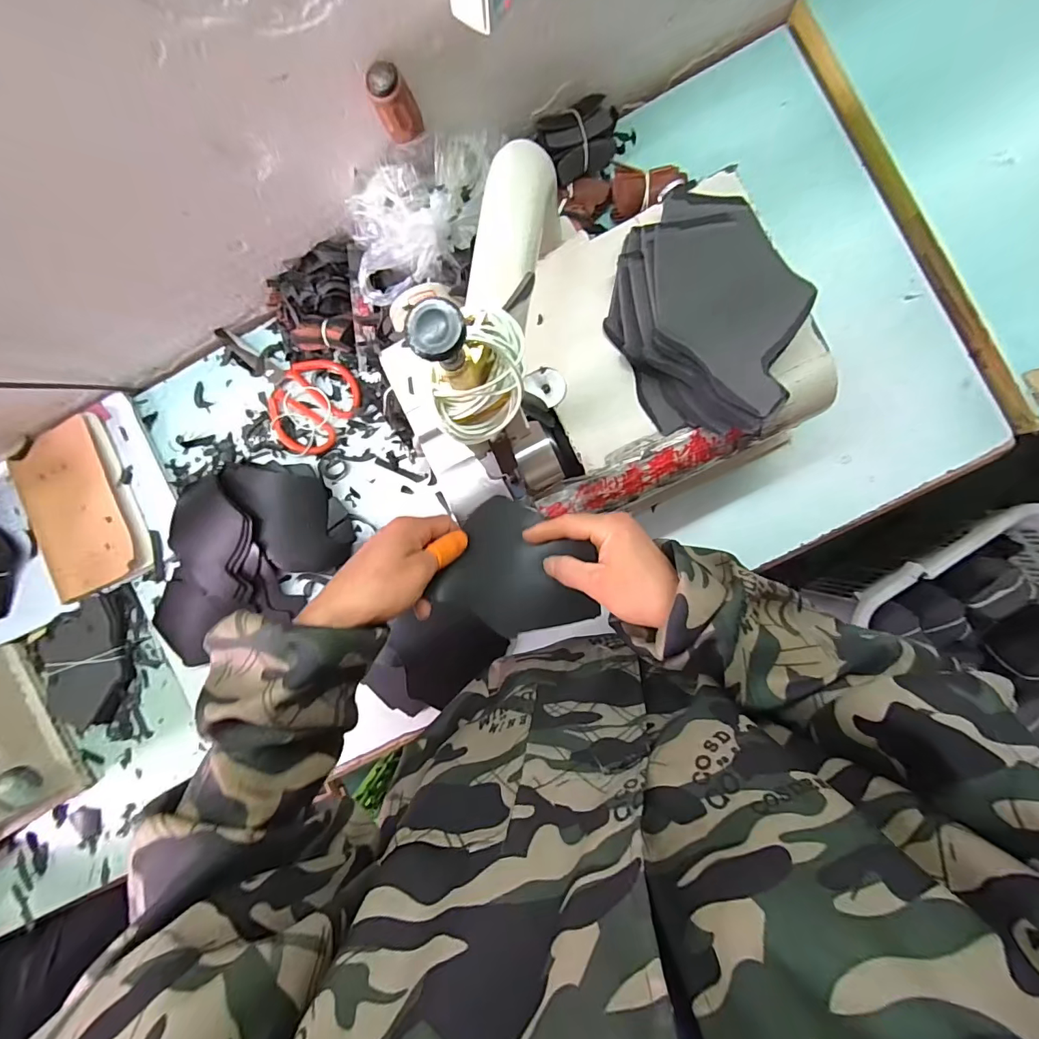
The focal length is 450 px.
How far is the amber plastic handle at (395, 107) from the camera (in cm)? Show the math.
Endpoints: (375, 61), (412, 141)
Physical size ~ 7.5 cm
Size in pixels = sqrt((412 - 375)**2 + (141 - 61)**2) = 88 px
Depth = focal length * physical size / size in pixels = 450 * 7.5 / 88 = 38.4 cm
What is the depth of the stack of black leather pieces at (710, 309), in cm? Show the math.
Endpoints: (714, 195), (714, 433)
Physical size ~ 18.9 cm
Size in pixels = 433 - 195 = 238 px
Depth = focal length * physical size / size in pixels = 450 * 18.9 / 238 = 35.7 cm
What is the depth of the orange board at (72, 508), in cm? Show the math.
Endpoints: (49, 430), (112, 586)
Physical size ~ 21.1 cm
Size in pixels = sqrt((112 - 49)**2 + (586 - 430)**2) = 168 px
Depth = focal length * physical size / size in pixels = 450 * 21.1 / 168 = 56.5 cm
